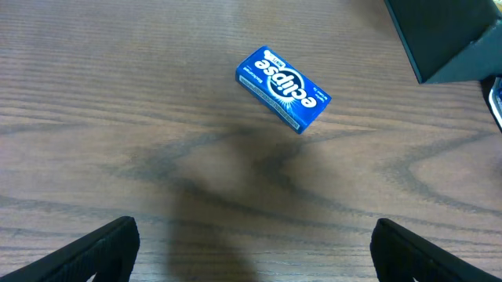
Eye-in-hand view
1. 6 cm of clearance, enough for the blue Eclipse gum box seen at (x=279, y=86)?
yes
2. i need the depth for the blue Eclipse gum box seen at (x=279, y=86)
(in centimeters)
20.9 cm
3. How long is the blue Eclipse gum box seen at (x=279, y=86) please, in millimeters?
77 mm
